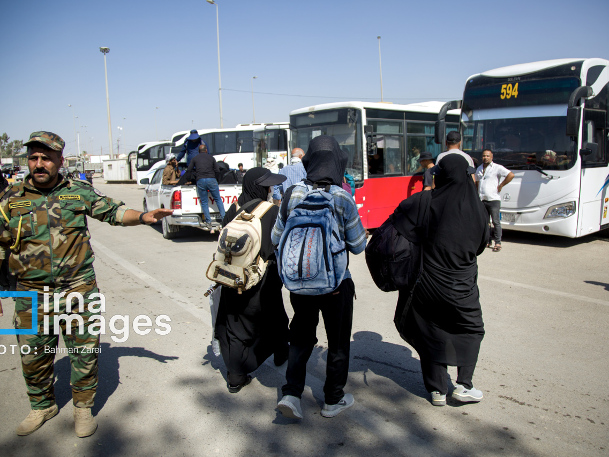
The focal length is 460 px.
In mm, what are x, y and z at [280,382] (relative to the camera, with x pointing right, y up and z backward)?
(-200, -1270, -3791)

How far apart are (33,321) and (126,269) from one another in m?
5.07

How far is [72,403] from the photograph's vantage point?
344 centimetres

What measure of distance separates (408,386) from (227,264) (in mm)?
1752

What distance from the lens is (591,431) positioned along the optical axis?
9.90 ft

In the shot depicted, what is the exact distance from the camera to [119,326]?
198 inches

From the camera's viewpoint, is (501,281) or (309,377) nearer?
(309,377)

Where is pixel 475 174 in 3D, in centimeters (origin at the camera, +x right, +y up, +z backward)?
(333, 104, -902)

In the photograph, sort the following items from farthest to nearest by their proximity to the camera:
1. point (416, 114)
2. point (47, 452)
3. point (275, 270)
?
1. point (416, 114)
2. point (275, 270)
3. point (47, 452)

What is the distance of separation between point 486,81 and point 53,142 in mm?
8939

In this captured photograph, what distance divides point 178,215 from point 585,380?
319 inches

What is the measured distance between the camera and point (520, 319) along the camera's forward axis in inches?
202

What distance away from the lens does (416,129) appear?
1144 centimetres

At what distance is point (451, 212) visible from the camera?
122 inches

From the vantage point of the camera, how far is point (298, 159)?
8.94 meters

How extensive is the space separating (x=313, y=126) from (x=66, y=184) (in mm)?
8303

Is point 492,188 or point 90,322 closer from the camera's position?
point 90,322

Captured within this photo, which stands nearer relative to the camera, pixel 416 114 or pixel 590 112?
pixel 590 112

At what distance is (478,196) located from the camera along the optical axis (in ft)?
10.5

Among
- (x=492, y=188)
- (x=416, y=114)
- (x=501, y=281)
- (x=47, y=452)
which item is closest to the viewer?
(x=47, y=452)

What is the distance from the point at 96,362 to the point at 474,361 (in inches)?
104

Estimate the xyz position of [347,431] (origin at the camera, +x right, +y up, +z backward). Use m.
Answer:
(0.28, -1.35, -3.07)

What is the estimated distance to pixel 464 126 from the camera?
10.0m
